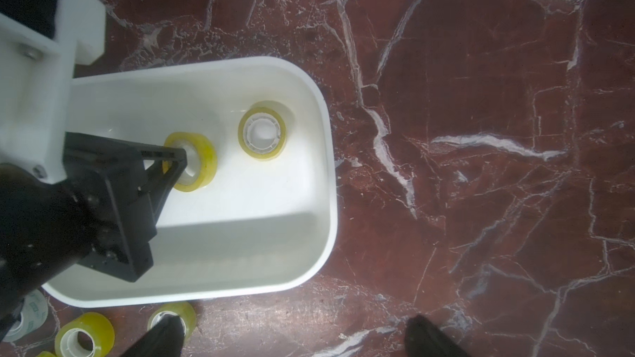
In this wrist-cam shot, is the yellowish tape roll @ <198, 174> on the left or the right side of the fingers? left
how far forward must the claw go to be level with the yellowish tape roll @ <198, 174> approx. 13.3 centimeters
